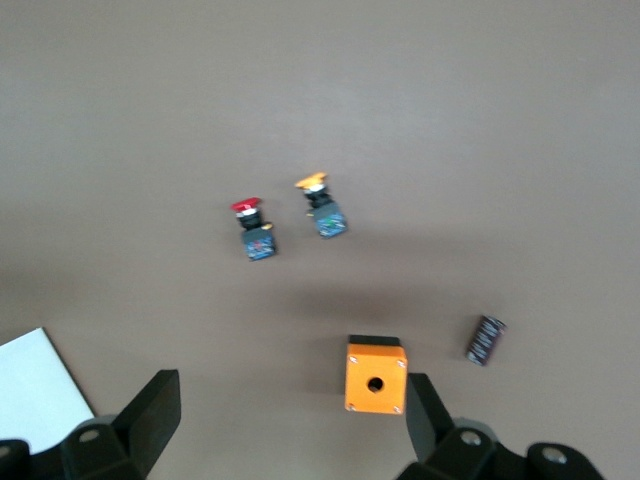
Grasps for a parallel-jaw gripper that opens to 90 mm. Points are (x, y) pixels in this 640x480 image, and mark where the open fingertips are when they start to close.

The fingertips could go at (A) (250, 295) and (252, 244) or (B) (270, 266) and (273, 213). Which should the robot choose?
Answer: B

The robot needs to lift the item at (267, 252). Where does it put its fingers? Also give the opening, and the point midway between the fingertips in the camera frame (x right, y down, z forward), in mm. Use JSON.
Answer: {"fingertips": [[237, 233], [279, 220]], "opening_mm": 59, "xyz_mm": [-85, -19, 515]}

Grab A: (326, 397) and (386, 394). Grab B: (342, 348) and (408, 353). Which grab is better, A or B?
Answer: B

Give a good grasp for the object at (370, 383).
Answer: [[339, 369], [405, 375]]

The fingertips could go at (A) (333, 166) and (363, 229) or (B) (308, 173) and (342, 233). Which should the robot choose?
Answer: B

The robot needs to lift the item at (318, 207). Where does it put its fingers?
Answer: [[302, 214], [342, 196]]

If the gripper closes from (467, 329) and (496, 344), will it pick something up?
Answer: Yes

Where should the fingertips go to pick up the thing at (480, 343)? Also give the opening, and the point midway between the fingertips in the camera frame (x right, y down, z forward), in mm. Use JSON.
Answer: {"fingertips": [[454, 336], [509, 338]], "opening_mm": 74, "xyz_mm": [216, 130, 522]}

